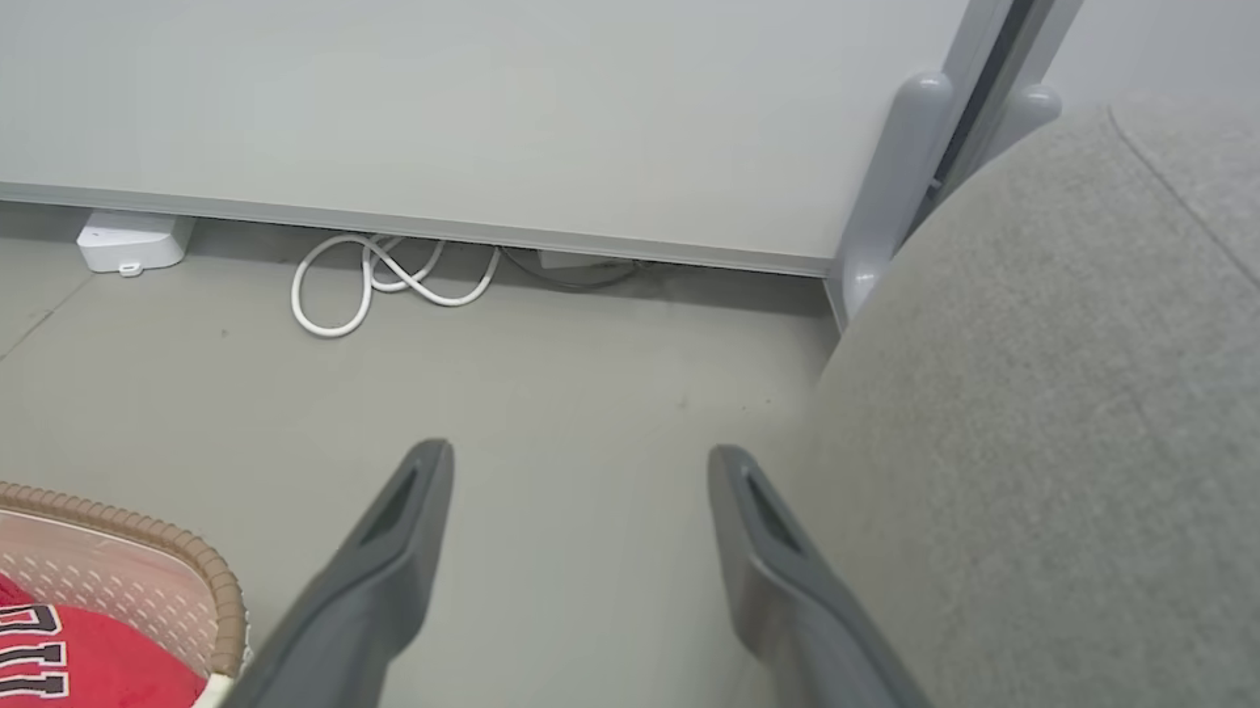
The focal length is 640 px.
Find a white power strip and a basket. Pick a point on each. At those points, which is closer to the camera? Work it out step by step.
White power strip: at (133, 240), depth ~ 63.6 cm
Basket: at (184, 553), depth ~ 27.7 cm
Comparison: 27.7 < 63.6
Closer: basket
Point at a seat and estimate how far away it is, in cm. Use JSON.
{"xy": [1128, 422], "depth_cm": 13.6}
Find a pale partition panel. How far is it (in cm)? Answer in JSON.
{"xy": [407, 81], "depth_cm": 50.0}
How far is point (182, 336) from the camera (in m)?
0.590
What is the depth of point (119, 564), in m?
0.299
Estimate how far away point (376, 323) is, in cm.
61.3
